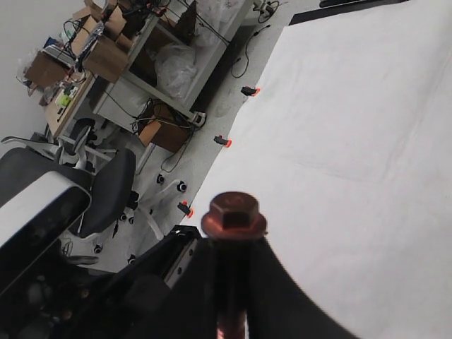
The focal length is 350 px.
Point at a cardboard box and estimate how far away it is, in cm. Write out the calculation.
Position in the image: (44, 72)
Edge pixels: (38, 85), (54, 60)
Size in the image = √((54 - 38)² + (85 - 60)²) = 30 px
Physical size ≈ 29.9 cm
Depth = focal length · physical size / size in the image = 350 · 29.9 / 30 = 348.8 cm
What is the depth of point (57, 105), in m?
3.158
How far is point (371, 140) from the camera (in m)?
0.478
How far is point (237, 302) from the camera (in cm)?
10.9
